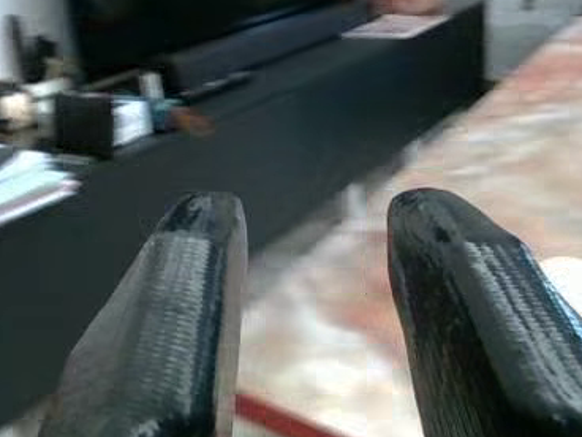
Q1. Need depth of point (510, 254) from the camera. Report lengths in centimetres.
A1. 7.4 cm

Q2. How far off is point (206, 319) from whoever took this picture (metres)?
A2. 0.064 m

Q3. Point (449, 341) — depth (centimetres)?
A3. 7.2 cm

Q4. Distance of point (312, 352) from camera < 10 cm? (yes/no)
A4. No

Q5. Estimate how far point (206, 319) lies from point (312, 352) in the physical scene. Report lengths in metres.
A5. 0.250 m

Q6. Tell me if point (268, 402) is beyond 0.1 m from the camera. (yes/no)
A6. Yes

